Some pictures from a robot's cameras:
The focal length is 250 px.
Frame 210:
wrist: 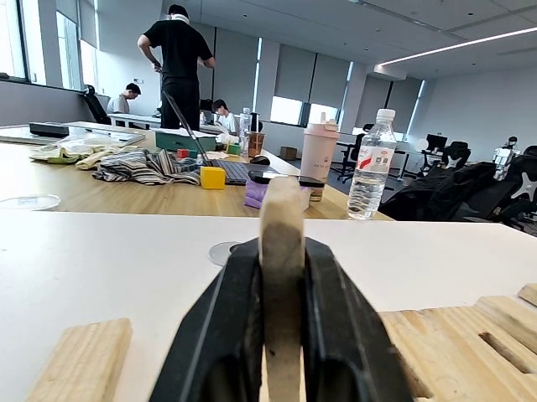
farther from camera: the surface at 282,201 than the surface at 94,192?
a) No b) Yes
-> a)
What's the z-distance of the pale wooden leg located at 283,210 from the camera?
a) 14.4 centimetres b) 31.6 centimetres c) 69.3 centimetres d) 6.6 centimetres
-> d)
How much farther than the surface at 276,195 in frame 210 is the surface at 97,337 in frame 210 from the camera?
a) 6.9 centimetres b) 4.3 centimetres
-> a)
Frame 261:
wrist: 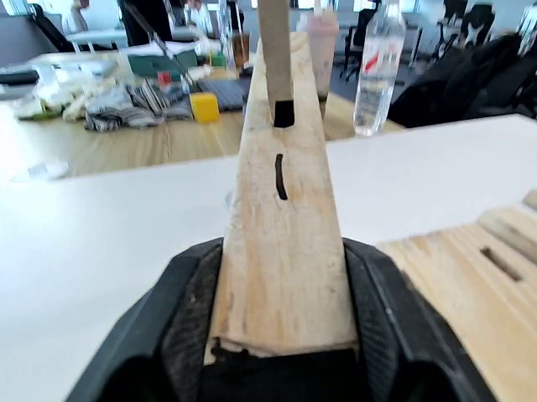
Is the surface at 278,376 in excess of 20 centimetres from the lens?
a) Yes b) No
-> b)
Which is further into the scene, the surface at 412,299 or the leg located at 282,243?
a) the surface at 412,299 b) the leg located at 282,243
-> b)
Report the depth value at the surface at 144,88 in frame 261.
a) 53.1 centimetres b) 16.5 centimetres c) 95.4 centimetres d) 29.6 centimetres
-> a)
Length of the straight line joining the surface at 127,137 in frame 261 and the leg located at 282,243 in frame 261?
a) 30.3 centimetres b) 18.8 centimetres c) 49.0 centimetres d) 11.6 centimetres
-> c)
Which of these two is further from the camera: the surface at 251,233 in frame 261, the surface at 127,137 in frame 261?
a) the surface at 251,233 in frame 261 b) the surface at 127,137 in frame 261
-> b)
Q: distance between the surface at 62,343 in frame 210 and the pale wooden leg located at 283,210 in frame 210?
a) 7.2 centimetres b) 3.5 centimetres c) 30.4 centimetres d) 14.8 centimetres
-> d)
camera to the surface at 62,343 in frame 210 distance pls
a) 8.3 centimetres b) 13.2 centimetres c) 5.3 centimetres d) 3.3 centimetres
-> b)
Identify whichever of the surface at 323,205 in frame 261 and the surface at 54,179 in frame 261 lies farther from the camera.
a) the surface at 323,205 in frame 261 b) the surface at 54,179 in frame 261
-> b)
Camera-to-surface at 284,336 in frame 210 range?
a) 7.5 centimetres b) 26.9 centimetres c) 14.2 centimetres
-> a)
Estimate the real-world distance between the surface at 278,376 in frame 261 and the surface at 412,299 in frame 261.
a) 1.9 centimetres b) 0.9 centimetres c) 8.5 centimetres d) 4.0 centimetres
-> d)
